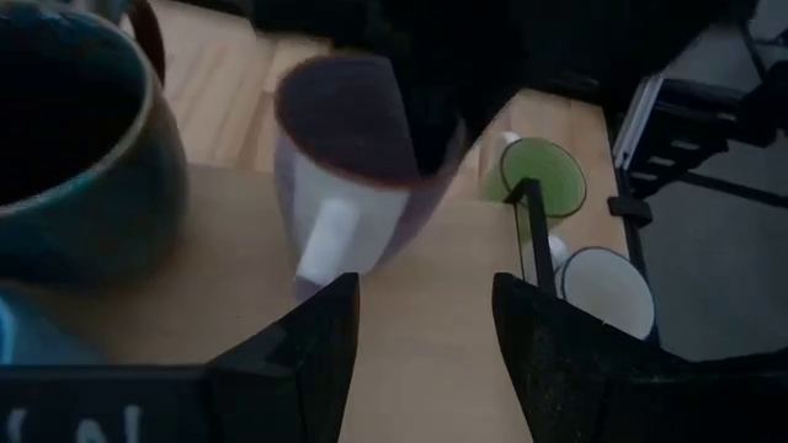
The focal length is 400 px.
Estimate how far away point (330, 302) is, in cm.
8.5
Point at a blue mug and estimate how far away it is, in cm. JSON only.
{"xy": [56, 53], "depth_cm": 16.4}
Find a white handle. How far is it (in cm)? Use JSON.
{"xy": [329, 240], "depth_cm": 15.3}
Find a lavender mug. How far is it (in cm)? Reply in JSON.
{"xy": [360, 202], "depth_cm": 14.9}
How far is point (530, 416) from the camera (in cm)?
8.5
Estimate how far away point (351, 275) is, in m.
0.103
